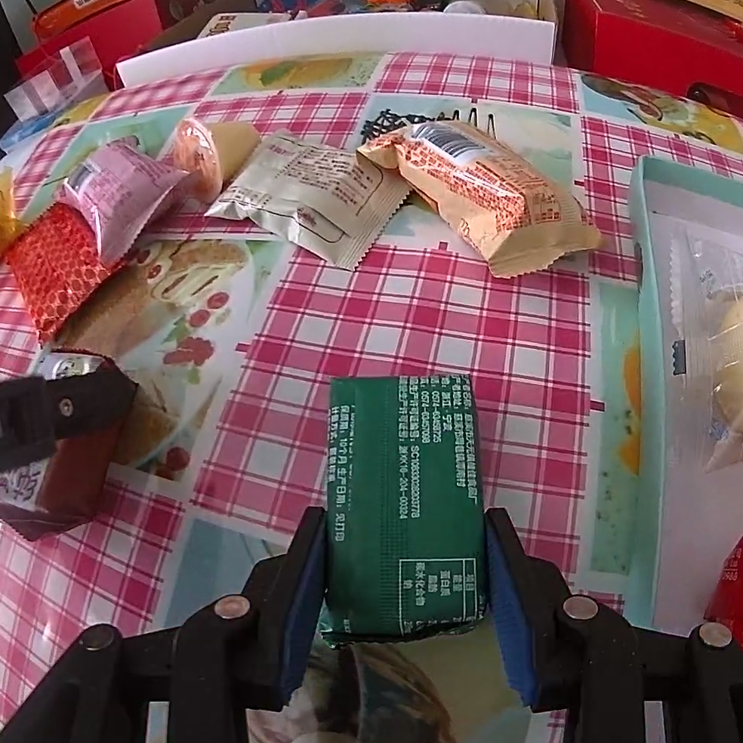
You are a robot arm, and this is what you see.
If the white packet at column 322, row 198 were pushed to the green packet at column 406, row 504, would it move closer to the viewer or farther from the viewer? closer
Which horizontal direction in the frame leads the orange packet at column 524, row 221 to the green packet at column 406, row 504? left
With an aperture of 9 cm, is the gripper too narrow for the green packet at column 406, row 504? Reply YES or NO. NO.
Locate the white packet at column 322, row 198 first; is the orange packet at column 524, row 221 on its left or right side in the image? right
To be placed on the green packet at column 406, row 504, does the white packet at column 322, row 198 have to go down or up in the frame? down
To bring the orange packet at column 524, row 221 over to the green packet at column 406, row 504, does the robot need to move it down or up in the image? down
